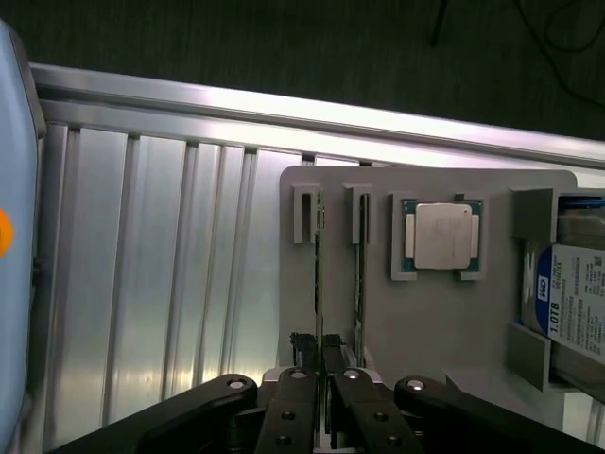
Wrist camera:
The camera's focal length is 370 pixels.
The real width of the square silver processor chip is roughly 3.7cm.
Relative to the camera, the square silver processor chip sits at a depth of 24.0cm.
